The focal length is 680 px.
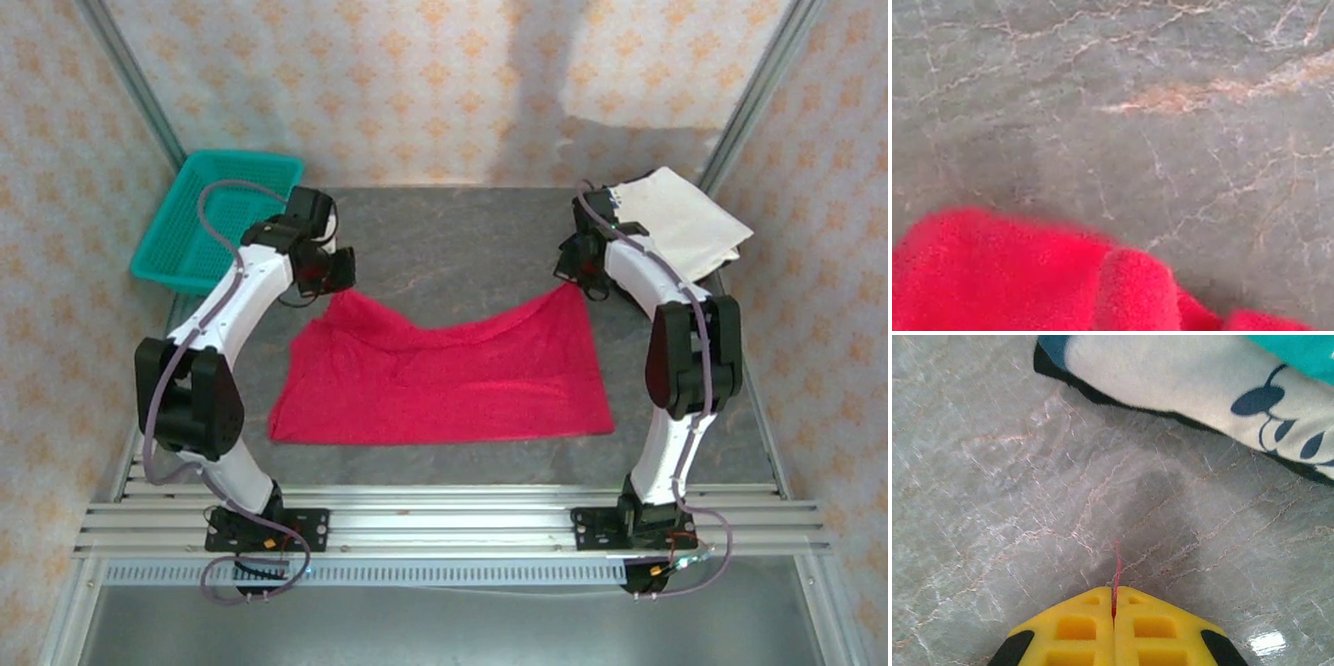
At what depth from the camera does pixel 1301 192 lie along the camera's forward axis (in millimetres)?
247

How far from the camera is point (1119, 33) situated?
0.236 m

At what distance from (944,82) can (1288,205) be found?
12.8 cm

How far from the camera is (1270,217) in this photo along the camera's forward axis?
245 millimetres

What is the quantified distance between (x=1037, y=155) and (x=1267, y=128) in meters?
0.083

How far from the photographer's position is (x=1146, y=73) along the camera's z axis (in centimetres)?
23.7

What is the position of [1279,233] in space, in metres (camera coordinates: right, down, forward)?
(0.061, 0.025, 0.246)

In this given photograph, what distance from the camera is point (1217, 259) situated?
0.242 metres

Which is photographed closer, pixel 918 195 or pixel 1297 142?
pixel 918 195

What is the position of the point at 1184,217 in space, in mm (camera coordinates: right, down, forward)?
(26, 19, 240)

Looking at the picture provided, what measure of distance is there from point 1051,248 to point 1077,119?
0.045m

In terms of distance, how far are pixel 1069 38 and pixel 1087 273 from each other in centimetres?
7.9

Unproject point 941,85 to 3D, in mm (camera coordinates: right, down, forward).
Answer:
(-55, -26, 225)

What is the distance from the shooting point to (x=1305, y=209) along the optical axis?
0.248 meters

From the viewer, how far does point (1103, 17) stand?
0.770 ft

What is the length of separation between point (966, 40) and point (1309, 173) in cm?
12.9

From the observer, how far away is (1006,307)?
0.697ft

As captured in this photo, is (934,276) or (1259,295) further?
(1259,295)

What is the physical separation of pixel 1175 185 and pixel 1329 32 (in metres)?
0.081

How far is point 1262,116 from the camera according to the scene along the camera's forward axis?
0.803ft
